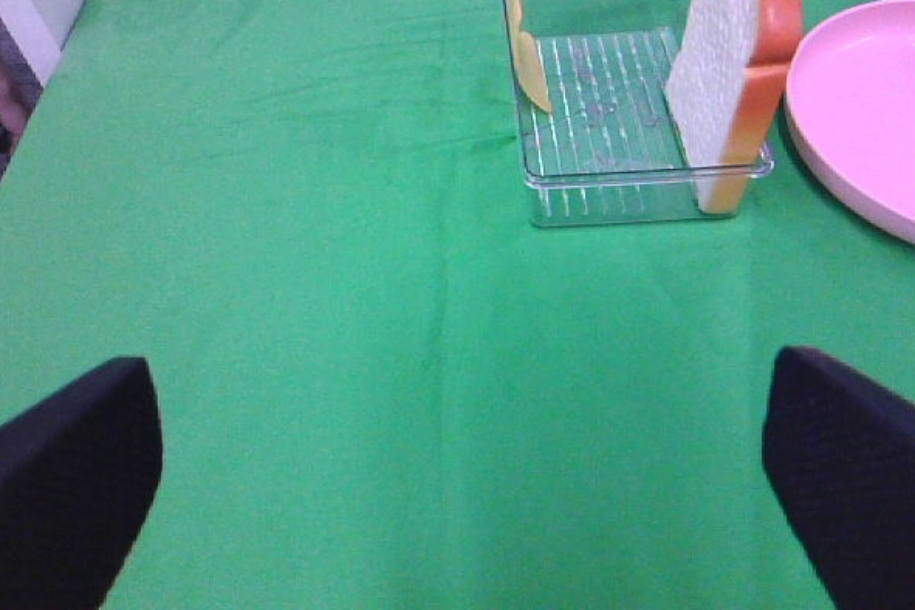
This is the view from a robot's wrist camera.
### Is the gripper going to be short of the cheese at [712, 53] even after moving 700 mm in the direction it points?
no

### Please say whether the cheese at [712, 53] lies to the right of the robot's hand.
yes

